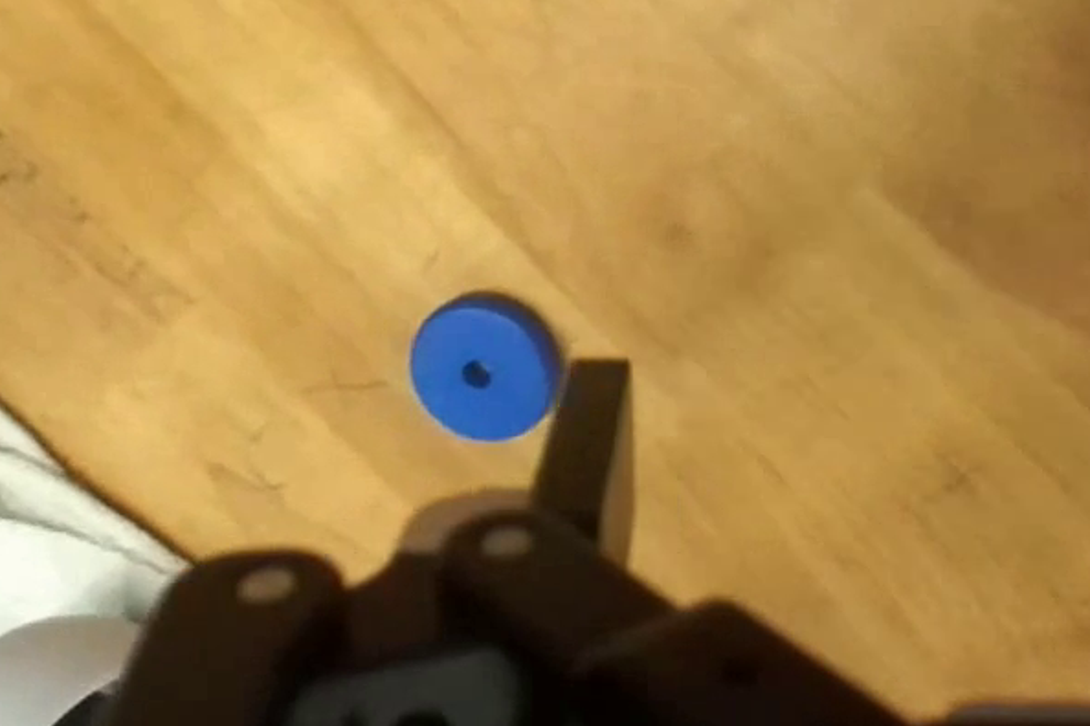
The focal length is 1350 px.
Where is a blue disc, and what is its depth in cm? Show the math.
Position in the image: (487, 365)
Opposite edges: (427, 412), (543, 325)
Apparent size = √((543 - 427)² + (412 - 325)²) = 145 px
Real size ≈ 3.8 cm
Depth = focal length · real size / apparent size = 1350 · 3.8 / 145 = 35.4 cm
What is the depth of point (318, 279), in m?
0.347
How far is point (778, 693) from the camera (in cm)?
8.9
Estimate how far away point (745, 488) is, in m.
0.342
